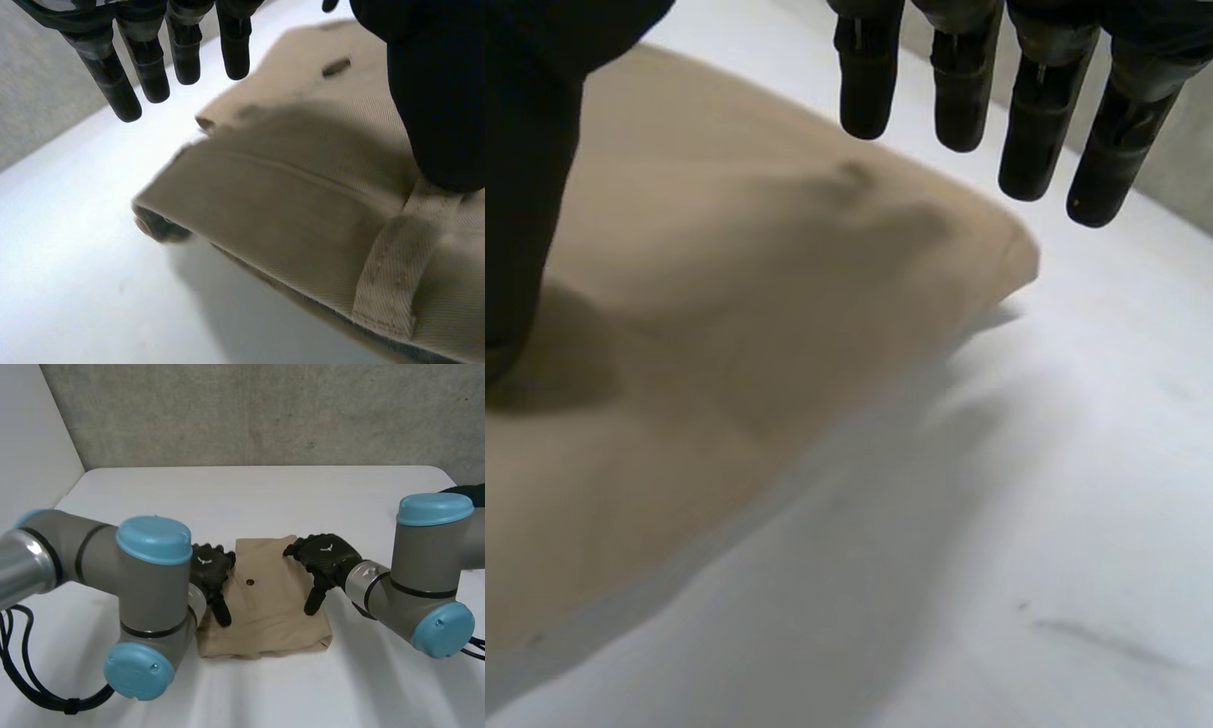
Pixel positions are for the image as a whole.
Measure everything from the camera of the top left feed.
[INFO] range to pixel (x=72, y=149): 47.9 cm
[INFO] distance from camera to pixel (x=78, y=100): 59.4 cm
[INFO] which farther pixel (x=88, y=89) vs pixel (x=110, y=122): Pixel (x=88, y=89)
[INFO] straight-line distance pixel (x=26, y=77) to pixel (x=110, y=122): 18.9 cm
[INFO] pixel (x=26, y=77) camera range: 53.6 cm
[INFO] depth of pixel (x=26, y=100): 54.8 cm
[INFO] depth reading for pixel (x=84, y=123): 58.1 cm
